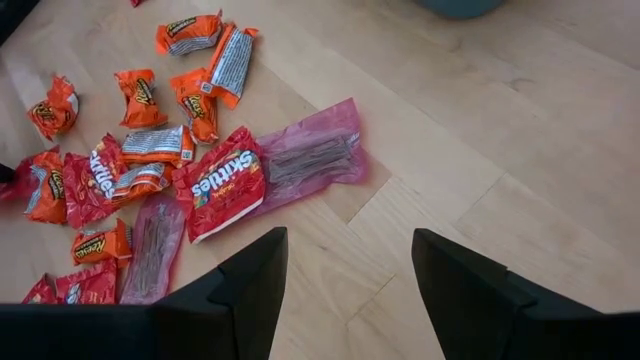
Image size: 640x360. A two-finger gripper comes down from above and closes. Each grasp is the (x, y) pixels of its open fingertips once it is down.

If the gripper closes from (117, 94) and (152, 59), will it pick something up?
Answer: No

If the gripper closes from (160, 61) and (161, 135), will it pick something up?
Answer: No

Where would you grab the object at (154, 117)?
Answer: [[119, 112], [171, 80]]

